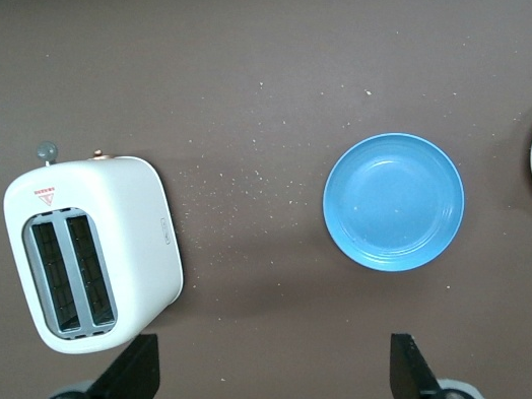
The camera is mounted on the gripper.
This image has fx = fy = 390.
The along-axis distance from the fingertips to the white toaster works out to 0.27 m.
The arm's lateral step to align the jaws with the blue plate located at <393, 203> is 0.14 m to the right.
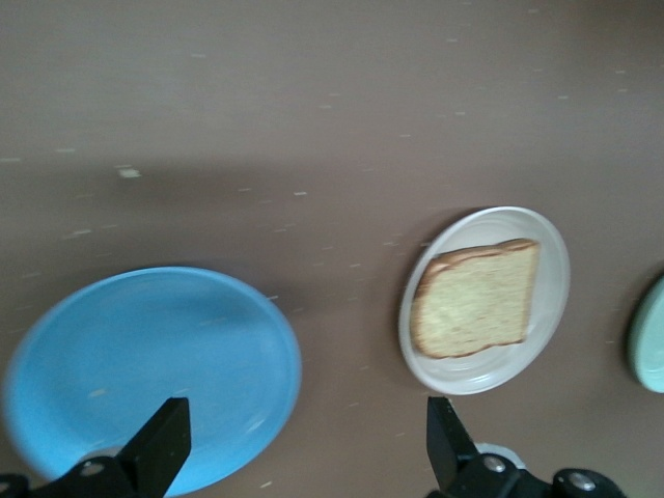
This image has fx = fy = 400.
The along-axis distance from the fingertips to the bread slice works out to 0.23 m.
The arm's lateral step to align the jaws with the blue plate located at <141, 337> is 0.14 m to the left.
